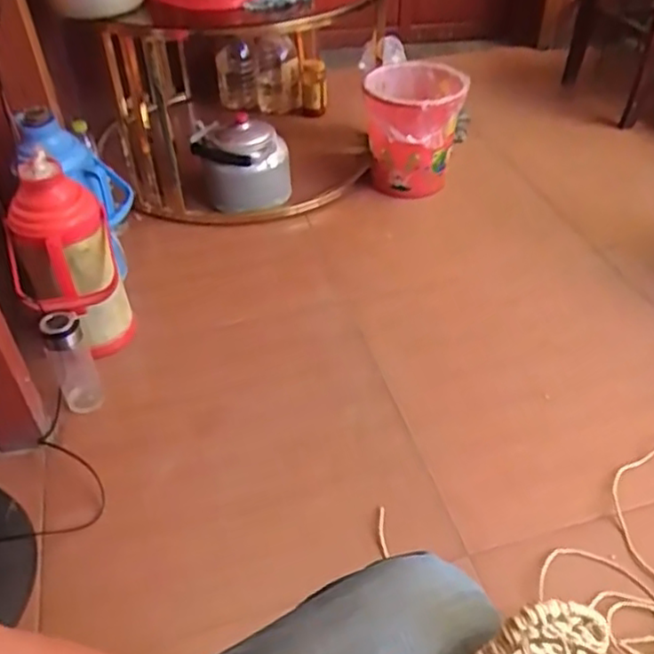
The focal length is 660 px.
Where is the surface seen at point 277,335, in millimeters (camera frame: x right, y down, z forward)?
(-97, 17, 1294)

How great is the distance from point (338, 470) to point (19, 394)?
518 mm

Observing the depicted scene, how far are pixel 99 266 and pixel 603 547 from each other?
92.2 cm

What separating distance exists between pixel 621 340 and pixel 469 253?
0.346 meters

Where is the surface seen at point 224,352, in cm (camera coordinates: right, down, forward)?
(-19.5, 4.8, 124.7)

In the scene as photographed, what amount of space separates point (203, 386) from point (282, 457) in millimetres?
195

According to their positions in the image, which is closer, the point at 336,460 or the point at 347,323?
the point at 336,460

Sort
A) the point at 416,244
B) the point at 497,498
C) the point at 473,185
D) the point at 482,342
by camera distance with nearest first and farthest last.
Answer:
the point at 497,498 < the point at 482,342 < the point at 416,244 < the point at 473,185

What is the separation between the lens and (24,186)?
40.46 inches

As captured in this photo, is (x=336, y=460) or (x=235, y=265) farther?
(x=235, y=265)

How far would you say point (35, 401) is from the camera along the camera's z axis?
42.00 inches

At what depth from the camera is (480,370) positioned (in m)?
1.201

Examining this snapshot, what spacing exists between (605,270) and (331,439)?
72.7 cm

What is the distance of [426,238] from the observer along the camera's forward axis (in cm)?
142.2

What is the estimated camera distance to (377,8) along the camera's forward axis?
5.660ft

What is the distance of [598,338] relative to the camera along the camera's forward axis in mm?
1276

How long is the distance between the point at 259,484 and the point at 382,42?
1.132 meters

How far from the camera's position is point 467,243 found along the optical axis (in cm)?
140.9

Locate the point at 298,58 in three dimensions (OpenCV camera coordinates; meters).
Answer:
(-0.083, -0.777, 1.896)

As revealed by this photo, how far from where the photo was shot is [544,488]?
1.022m

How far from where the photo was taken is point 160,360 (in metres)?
1.215

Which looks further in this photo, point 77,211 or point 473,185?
point 473,185

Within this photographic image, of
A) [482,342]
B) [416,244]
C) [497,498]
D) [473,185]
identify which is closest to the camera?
[497,498]
